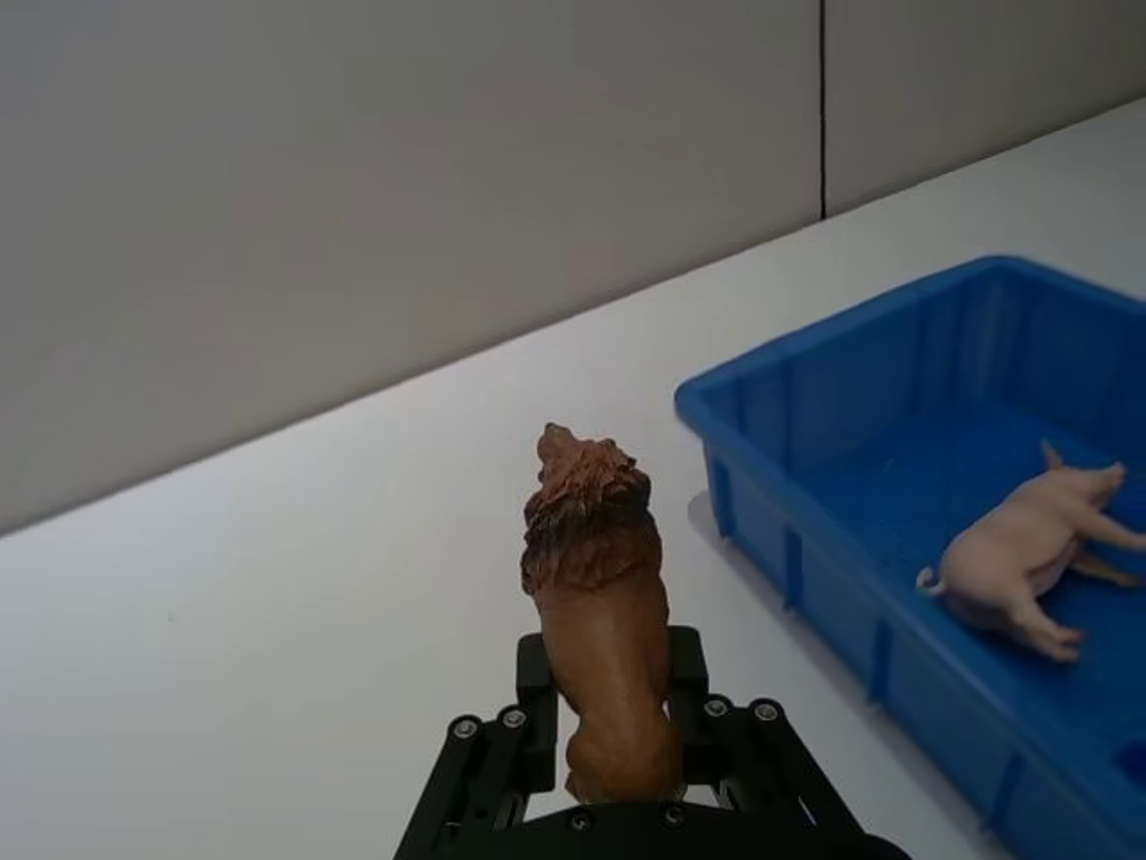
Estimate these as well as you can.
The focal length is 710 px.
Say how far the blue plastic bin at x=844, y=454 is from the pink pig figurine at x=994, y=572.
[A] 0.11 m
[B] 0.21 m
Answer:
A
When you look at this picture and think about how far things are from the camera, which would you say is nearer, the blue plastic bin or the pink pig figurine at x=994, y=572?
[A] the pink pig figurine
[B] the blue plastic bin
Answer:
A
